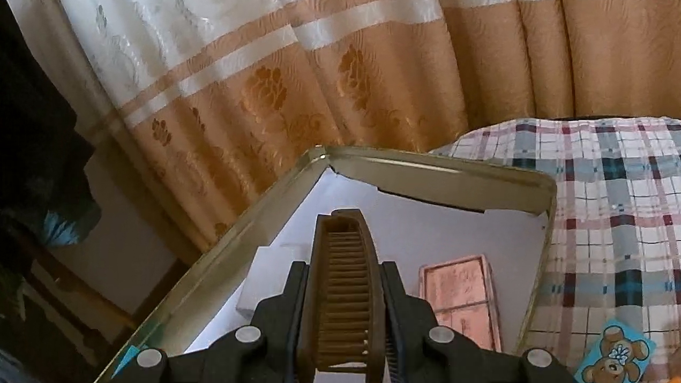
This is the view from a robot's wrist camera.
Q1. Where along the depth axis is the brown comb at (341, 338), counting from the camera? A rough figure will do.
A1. About 9 centimeters from the camera.

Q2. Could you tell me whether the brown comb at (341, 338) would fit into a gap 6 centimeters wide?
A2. yes

